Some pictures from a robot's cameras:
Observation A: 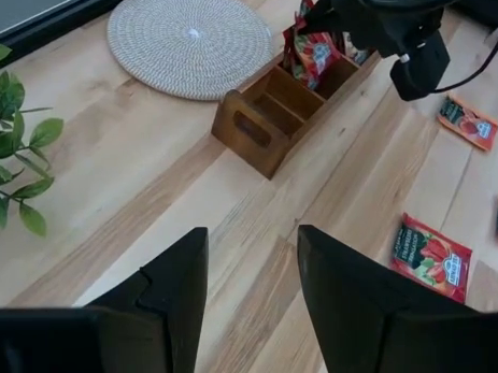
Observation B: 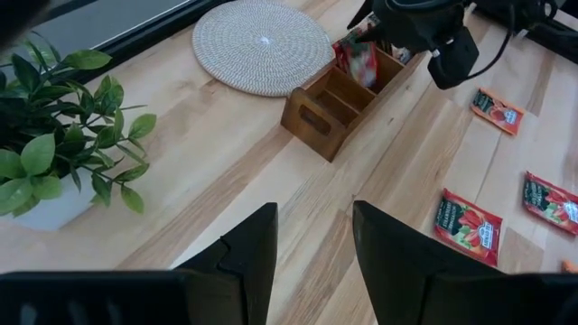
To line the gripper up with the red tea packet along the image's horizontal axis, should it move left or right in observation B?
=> Right
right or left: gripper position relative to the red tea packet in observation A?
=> Left
